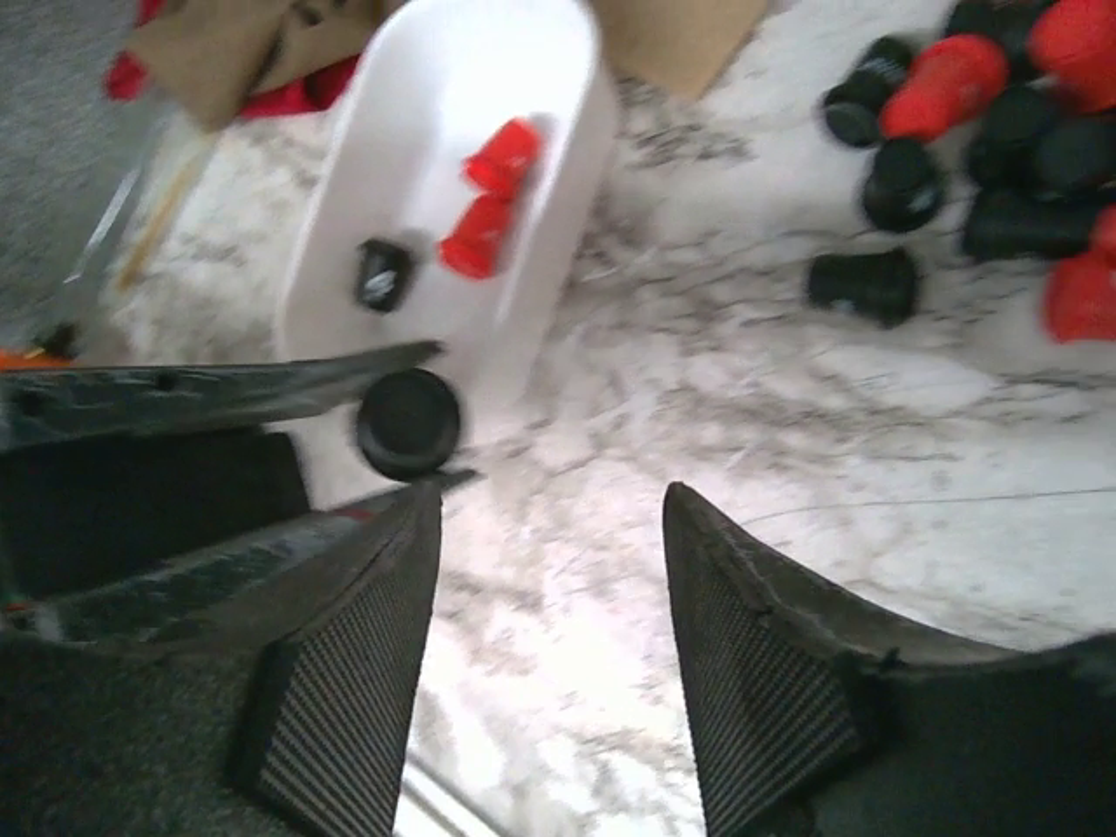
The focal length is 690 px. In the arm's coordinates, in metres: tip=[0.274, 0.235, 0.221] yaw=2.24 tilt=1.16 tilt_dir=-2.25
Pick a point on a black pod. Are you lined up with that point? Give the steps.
Black pod: pixel (874, 286)
Where the gripper would land if it went straight down: (750, 546)
Error right in the picture ≈ 0.068 m
Error up in the picture ≈ 0.105 m
Picture right, in the arm's axes = (cos(yaw), sin(yaw)) = (cos(2.24), sin(2.24)) = (-0.620, 0.784)
Picture up, in the arm's axes = (-sin(yaw), cos(yaw)) = (-0.784, -0.620)
Move = error right × picture right + error up × picture up = 0.068 × (-0.620, 0.784) + 0.105 × (-0.784, -0.620) = (-0.124, -0.012) m
New position = tip + move = (0.274, 0.235) + (-0.124, -0.012) = (0.150, 0.223) m
Length of the move = √((-0.124)² + (-0.012)²) = 0.125 m
Lined up (within 0.02 m)? 0.125 ≥ 0.02, so no
